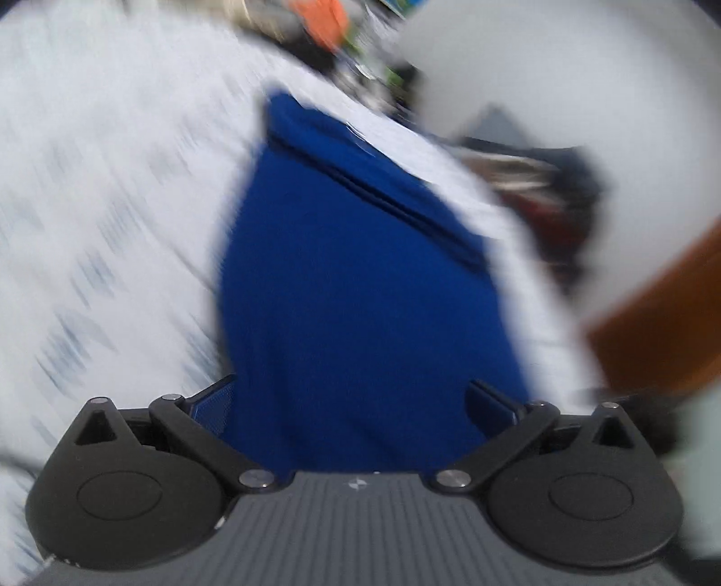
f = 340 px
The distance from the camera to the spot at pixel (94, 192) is 139 mm.
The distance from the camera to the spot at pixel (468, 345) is 328 mm.
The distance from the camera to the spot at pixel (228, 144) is 253 mm.
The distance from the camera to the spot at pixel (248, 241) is 205 mm.
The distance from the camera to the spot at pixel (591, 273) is 1904 mm.
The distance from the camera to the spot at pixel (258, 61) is 445 mm.
